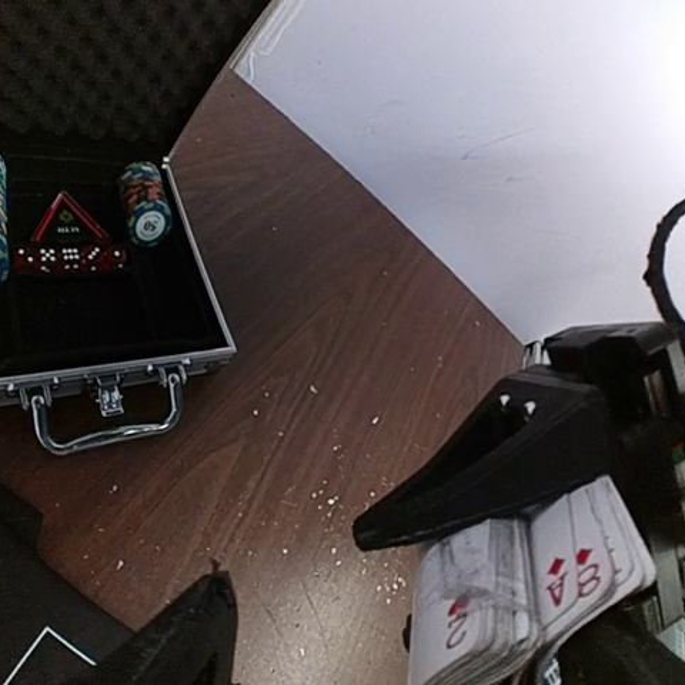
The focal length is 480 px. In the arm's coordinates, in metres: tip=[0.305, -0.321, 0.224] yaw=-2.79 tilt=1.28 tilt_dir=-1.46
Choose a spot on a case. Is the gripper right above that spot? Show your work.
Case: pixel (82, 89)
Spot straight below the gripper: (163, 655)
Offset right in the picture ≈ -0.219 m
Offset up in the picture ≈ 0.310 m
Picture right, in the arm's axes = (cos(yaw), sin(yaw)) = (cos(-2.79), sin(-2.79)) = (-0.939, -0.344)
Picture up, in the arm's axes = (-sin(yaw), cos(yaw)) = (0.344, -0.939)
Move = offset right × picture right + offset up × picture up = -0.219 × (-0.939, -0.344) + 0.310 × (0.344, -0.939) = (0.312, -0.216) m
Target = tip + move = (0.305, -0.321) + (0.312, -0.216) = (0.617, -0.537) m
Distance to move = √(0.312² + (-0.216)²) = 0.379 m
Lined up (within 0.02 m)? 0.379 ≥ 0.02, so no
